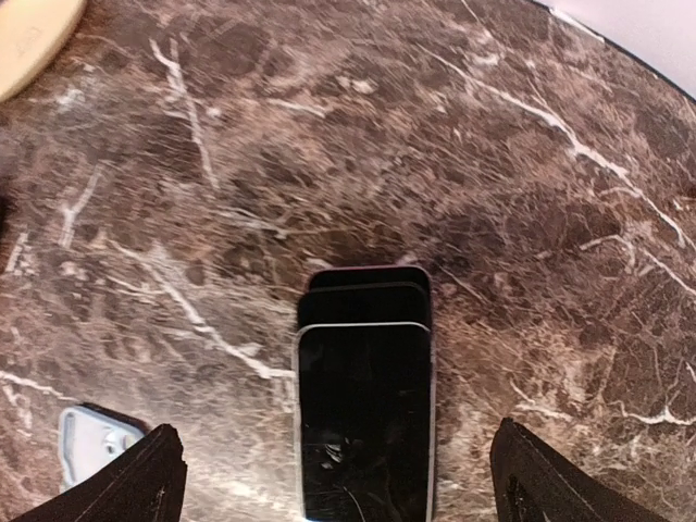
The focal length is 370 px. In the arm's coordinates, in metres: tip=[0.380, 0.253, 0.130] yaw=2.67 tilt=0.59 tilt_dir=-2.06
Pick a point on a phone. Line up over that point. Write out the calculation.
Phone: pixel (365, 375)
Where the gripper would land: (337, 388)
Offset right in the picture ≈ 0.014 m
Offset up in the picture ≈ 0.007 m
Picture right, in the arm's axes = (cos(yaw), sin(yaw)) = (cos(2.67), sin(2.67)) = (-0.891, 0.454)
Picture up, in the arm's axes = (-sin(yaw), cos(yaw)) = (-0.454, -0.891)
Move = offset right × picture right + offset up × picture up = 0.014 × (-0.891, 0.454) + 0.007 × (-0.454, -0.891) = (-0.016, 0.000) m
Goal = tip + move = (0.380, 0.253) + (-0.016, 0.000) = (0.364, 0.253) m
Length of the move = √((-0.016)² + 0.000²) = 0.016 m
Lined up before moving (within 0.02 m)? 0.016 < 0.02, so yes
